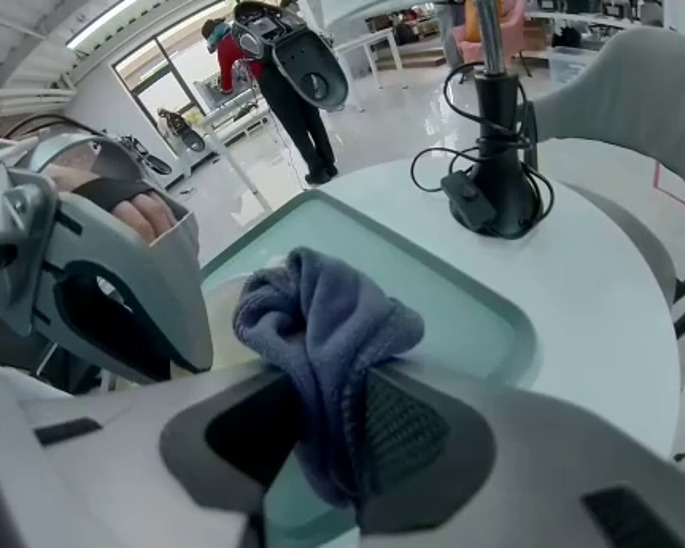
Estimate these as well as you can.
[request] between the surface at (x=167, y=126) and the bunched blue-grey cloth at (x=325, y=318) which is further from camera
[reply] The farther one is the surface at (x=167, y=126).
[request] Work out how far the bunched blue-grey cloth at (x=325, y=318) is from the surface at (x=518, y=237). Round it.
[reply] 0.2m or so.
[request] What is the depth value of the surface at (x=415, y=69)? Round it.
[reply] 2.7m from the camera.
